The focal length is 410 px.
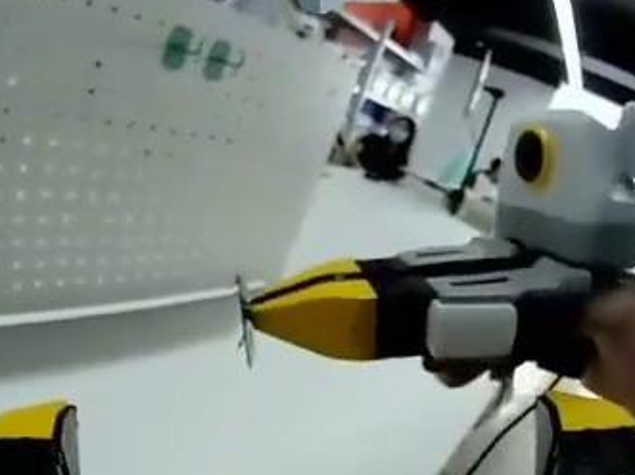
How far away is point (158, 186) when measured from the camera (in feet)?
1.374

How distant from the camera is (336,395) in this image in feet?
1.551

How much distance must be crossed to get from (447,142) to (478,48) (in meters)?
1.461

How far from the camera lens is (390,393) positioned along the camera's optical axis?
512 mm

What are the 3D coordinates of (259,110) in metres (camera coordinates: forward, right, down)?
(0.471, -0.069, -0.153)

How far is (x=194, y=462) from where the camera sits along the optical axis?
310 mm

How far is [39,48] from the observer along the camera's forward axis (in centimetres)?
25.2

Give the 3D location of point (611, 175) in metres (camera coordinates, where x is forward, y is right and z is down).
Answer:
(0.132, 0.119, -0.023)

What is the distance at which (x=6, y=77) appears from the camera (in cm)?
24.3

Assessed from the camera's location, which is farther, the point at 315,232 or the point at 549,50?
the point at 549,50

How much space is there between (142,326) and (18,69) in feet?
1.050

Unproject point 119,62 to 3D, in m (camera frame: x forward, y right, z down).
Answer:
(0.315, -0.180, -0.158)

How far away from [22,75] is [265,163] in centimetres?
32.5

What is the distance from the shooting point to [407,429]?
0.451 meters

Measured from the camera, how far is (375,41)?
3608 millimetres

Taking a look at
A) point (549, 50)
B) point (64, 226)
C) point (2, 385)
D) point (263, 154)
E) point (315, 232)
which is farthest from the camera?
point (549, 50)

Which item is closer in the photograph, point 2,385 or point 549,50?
point 2,385

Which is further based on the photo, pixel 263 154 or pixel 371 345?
pixel 263 154

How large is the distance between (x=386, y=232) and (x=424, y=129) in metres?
4.526

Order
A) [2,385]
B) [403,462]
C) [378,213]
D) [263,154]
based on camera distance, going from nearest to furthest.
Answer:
[2,385] → [403,462] → [263,154] → [378,213]

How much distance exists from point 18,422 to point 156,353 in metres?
0.371

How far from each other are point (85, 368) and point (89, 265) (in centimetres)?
11.4

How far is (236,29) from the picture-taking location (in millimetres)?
388
